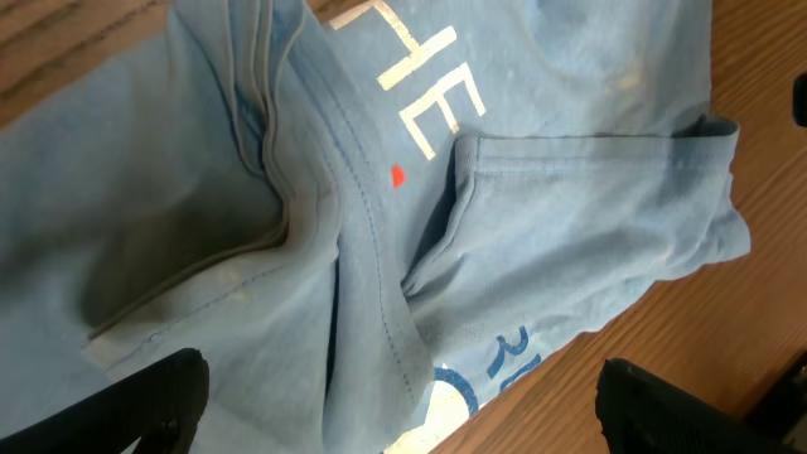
left or right from the fingertips to the cloth @ (366, 199): left
remaining stroke from the gripper tips to the cloth @ (366, 199) (centimetres): 6.5
Up/down (gripper camera) from the gripper axis to the cloth @ (366, 199): up
